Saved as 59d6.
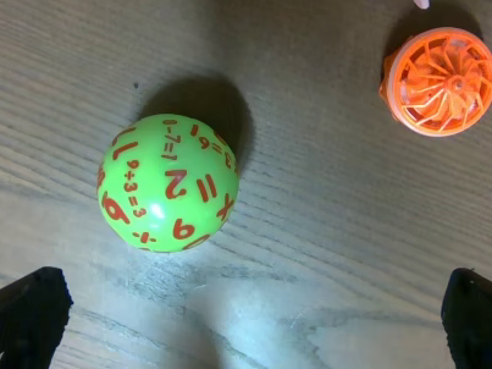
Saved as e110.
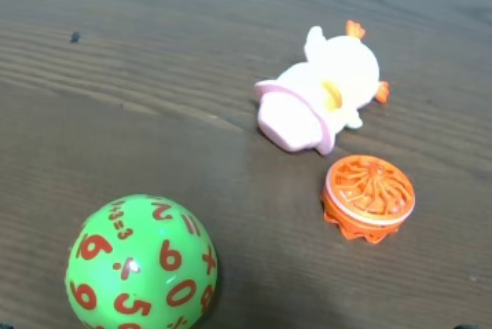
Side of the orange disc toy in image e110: right.
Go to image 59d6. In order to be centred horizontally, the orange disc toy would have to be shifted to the left.
